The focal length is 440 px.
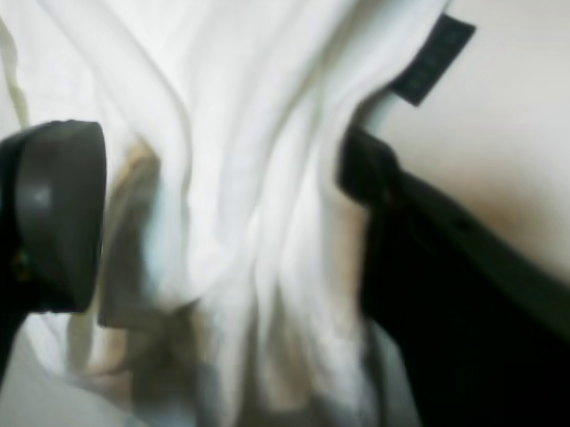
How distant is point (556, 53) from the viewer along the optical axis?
0.299 feet

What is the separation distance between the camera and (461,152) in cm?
9.9

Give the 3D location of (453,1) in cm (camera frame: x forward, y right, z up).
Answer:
(9.4, 3.3, 4.3)

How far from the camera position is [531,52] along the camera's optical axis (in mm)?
93

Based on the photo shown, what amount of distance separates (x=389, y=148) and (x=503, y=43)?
31 millimetres

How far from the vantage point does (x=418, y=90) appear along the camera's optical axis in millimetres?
93

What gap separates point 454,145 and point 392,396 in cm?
5.3

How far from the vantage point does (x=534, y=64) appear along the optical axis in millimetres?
93

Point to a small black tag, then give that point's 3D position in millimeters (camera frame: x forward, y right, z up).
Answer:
[432,59], at (94, 29, 31)

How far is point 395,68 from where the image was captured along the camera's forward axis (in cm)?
9.1

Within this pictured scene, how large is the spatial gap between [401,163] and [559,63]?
0.034 meters

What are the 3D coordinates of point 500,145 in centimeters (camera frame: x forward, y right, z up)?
(9.7, 4.2, 1.4)

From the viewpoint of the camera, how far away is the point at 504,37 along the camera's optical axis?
3.69 inches

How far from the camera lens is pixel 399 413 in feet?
0.319

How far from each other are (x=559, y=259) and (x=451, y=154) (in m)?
0.028
